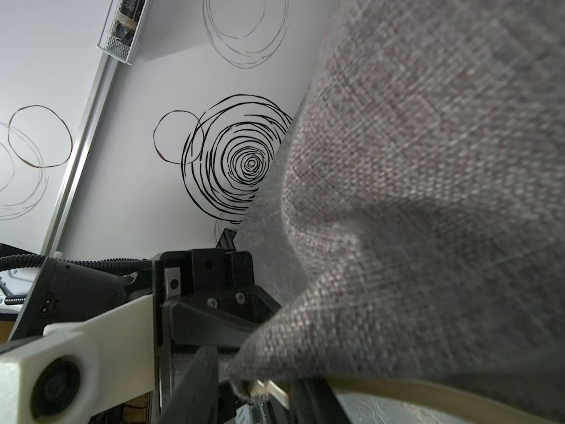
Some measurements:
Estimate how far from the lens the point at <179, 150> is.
approx. 0.613 meters

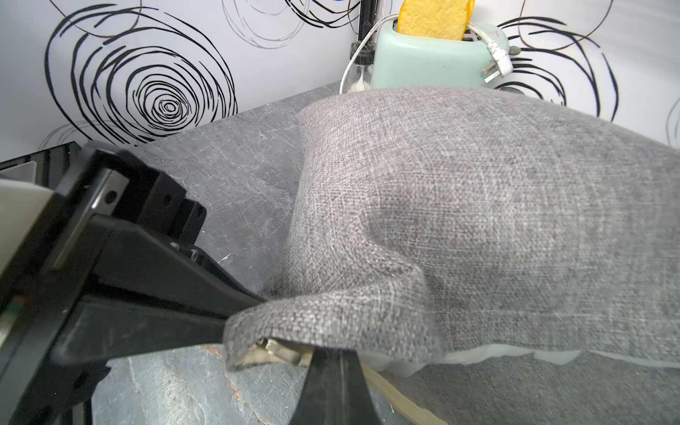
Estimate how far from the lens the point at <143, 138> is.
approx. 0.528 meters

